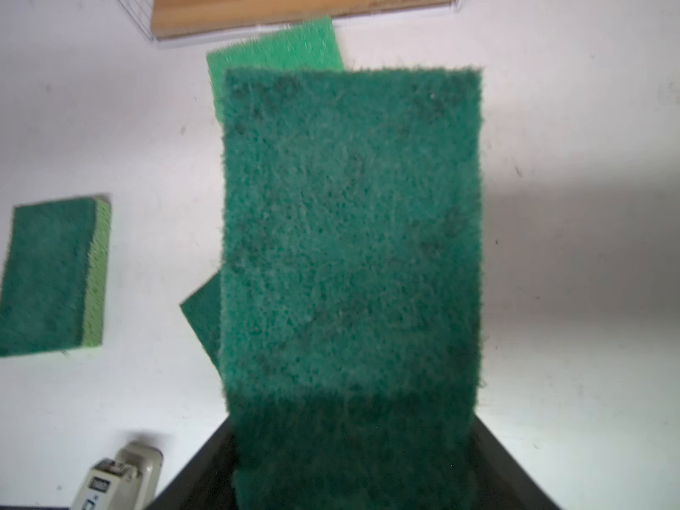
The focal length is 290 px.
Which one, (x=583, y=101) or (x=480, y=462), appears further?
(x=583, y=101)

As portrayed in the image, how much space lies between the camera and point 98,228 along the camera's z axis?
0.25 m

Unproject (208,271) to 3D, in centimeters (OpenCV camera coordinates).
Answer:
(-10.9, 1.3, 24.2)

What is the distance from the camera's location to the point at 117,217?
26.3cm

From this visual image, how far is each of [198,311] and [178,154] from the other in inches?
5.59

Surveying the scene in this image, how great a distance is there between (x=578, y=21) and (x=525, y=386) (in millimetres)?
297

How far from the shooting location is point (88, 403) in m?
0.23

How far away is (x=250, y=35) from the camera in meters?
0.28

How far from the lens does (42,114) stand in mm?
296

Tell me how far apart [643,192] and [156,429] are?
409 mm

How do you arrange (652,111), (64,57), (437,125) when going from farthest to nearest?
(64,57), (652,111), (437,125)

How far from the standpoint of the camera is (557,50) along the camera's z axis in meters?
0.24

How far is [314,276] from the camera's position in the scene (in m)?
0.07

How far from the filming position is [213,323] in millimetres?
212

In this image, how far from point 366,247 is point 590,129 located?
270 mm

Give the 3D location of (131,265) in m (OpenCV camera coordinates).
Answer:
(-0.178, 0.008, 0.252)

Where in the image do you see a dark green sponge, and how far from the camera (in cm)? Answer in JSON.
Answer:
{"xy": [351, 221], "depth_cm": 6.7}

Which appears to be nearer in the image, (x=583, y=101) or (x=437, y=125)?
(x=437, y=125)
